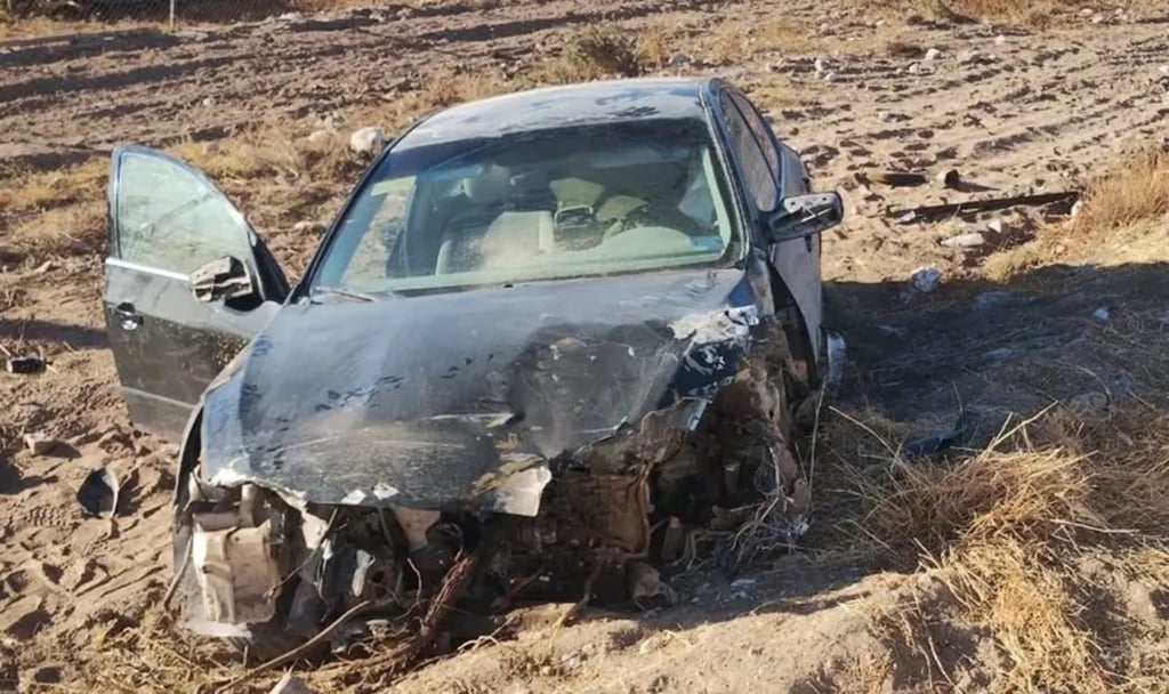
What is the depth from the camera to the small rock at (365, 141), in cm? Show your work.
Edge pixels: (349, 139), (386, 139)
Real size across the line of sight ≈ 31.4 cm
Size in the image = 386 − 349 = 37 px
Focal length ≈ 1350 px
Distance = focal length × real size ÷ size in the image = 1350 × 31.4 ÷ 37 = 1145.7 cm
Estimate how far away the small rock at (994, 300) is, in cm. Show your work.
Edge pixels: (974, 303), (1009, 296)
Real size across the line of sight ≈ 20.4 cm
Size in the image = √((1009 − 974)² + (303 − 296)²) = 36 px
Distance = focal length × real size ÷ size in the image = 1350 × 20.4 ÷ 36 = 765.0 cm
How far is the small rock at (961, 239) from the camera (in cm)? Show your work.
Edge pixels: (940, 243), (985, 238)
Real size across the line of sight ≈ 29.3 cm
Size in the image = √((985 − 940)² + (243 − 238)²) = 45 px
Distance = focal length × real size ÷ size in the image = 1350 × 29.3 ÷ 45 = 879.0 cm
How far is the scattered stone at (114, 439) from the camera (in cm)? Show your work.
Edge pixels: (97, 444), (133, 440)
Real size across the line of sight ≈ 16.3 cm
Size in the image = √((133 − 97)² + (444 − 440)²) = 36 px
Distance = focal length × real size ÷ size in the image = 1350 × 16.3 ÷ 36 = 611.2 cm
